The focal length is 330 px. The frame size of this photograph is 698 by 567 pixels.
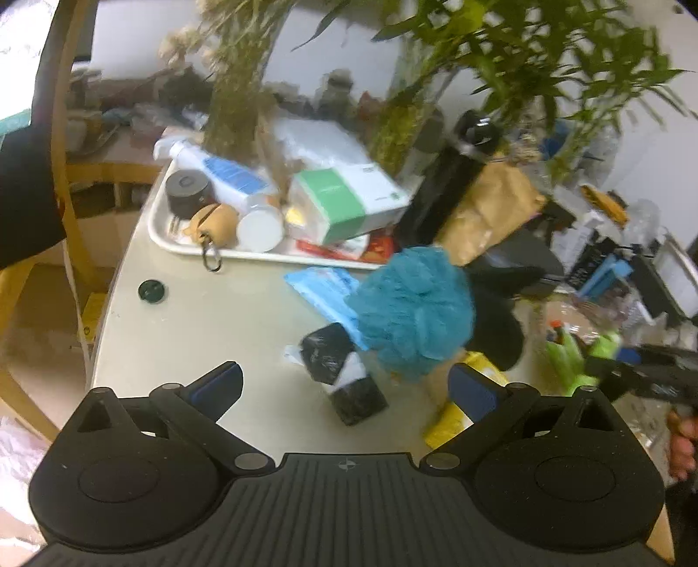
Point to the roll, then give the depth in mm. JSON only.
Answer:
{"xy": [345, 375], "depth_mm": 285}

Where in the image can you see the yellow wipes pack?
(454,410)

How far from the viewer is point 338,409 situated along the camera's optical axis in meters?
0.277

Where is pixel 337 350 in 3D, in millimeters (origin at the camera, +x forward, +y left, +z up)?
(296, 8, -55)

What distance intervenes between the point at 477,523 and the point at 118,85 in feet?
3.593

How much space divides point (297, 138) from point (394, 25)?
9.70 inches

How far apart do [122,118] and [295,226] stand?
0.656 metres

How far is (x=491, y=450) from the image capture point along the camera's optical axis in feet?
0.210

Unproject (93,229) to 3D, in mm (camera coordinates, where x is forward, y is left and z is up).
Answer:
(624, 641, 156)

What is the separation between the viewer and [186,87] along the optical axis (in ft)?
1.824

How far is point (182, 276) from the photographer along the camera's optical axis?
331 mm

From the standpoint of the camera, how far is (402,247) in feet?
1.553

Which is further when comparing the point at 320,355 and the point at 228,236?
the point at 228,236

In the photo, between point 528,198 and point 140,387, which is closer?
point 140,387

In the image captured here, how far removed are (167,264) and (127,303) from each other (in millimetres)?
71

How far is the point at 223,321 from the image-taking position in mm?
317

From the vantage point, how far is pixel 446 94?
0.882 meters

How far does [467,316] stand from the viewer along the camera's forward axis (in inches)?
11.64

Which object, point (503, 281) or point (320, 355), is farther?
point (503, 281)

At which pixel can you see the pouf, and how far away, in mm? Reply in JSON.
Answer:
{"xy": [415, 305], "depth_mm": 298}

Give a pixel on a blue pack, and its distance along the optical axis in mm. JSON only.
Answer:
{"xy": [323, 288], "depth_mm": 376}
